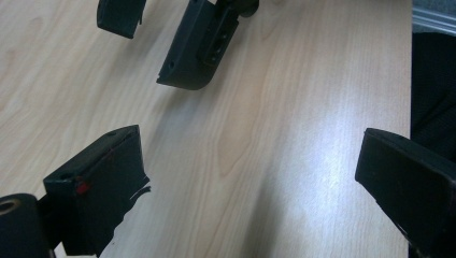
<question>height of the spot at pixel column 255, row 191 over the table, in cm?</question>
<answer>0.0 centimetres</answer>
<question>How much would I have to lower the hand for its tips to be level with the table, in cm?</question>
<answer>5.9 centimetres</answer>
